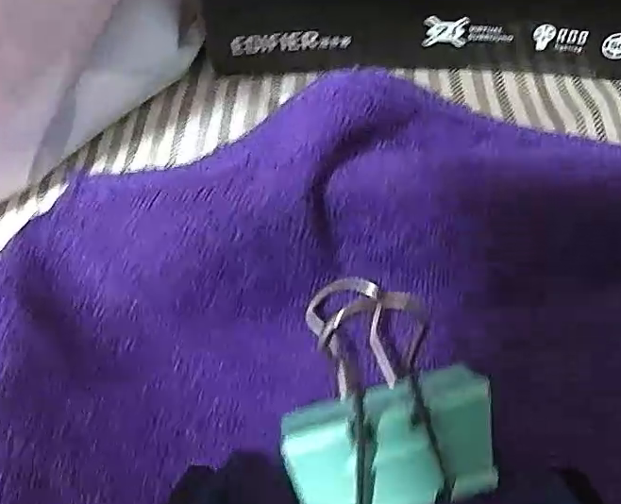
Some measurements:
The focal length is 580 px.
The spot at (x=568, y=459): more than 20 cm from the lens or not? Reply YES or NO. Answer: NO
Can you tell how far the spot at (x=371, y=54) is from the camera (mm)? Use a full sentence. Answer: From where the picture was taken, the spot at (x=371, y=54) is about 191 mm away.
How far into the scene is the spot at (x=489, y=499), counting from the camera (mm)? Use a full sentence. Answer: The spot at (x=489, y=499) has a depth from the camera of 112 mm.
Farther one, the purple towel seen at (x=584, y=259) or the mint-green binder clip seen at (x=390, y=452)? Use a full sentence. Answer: Checking the purple towel seen at (x=584, y=259) against the mint-green binder clip seen at (x=390, y=452), the farther from the camera turns out to be the purple towel.
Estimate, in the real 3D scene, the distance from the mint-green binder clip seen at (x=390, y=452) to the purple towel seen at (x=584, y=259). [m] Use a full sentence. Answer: The actual distance between the mint-green binder clip seen at (x=390, y=452) and the purple towel seen at (x=584, y=259) is close to 0.068 m.
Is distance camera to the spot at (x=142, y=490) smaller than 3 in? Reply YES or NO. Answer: NO
